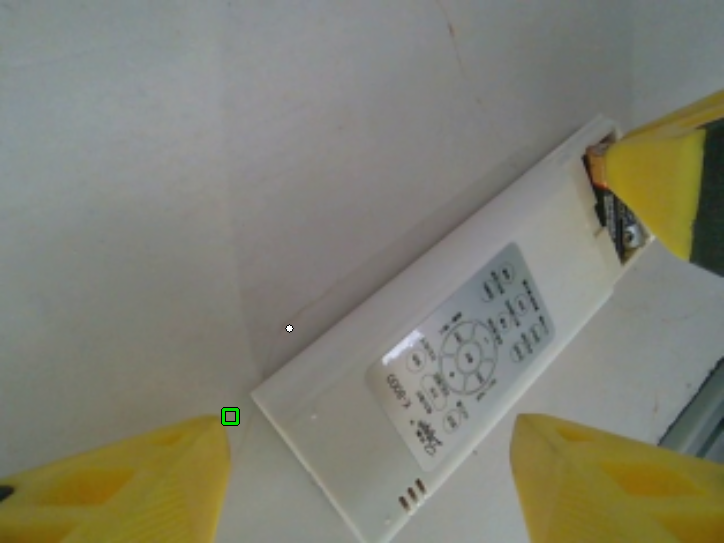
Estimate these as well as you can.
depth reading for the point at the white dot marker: 4.5 inches
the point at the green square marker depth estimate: 4.3 inches
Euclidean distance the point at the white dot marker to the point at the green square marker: 1.0 inches
